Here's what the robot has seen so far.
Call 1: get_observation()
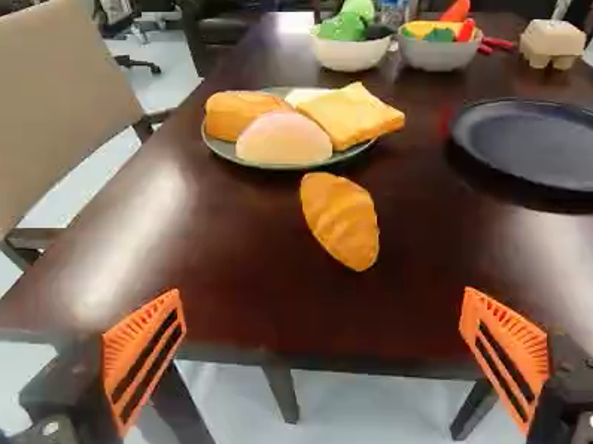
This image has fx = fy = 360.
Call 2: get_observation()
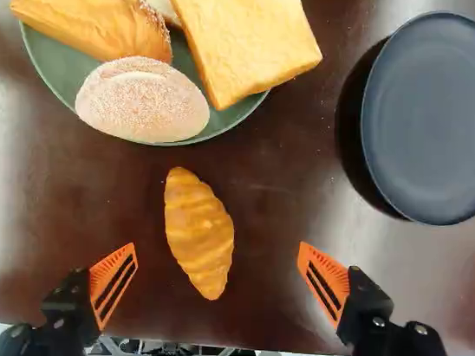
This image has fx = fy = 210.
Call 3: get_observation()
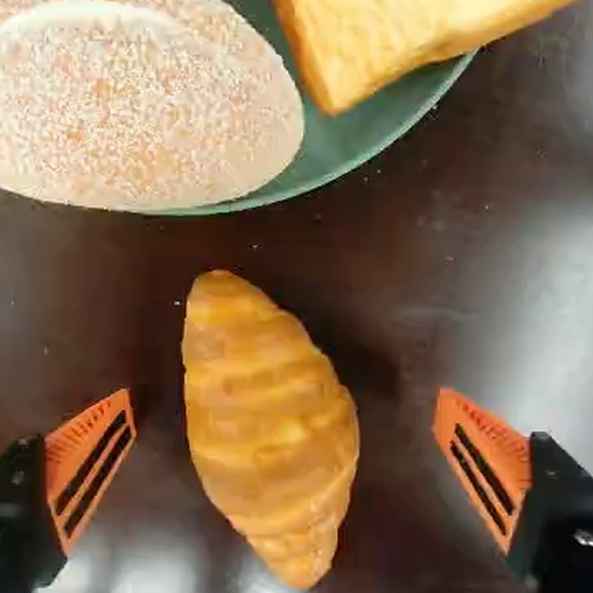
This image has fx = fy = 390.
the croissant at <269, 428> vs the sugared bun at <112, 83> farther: the croissant
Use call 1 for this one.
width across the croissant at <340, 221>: 66 mm
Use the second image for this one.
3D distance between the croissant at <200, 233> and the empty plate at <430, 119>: 319 mm
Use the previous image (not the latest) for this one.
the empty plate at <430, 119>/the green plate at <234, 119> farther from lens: the empty plate
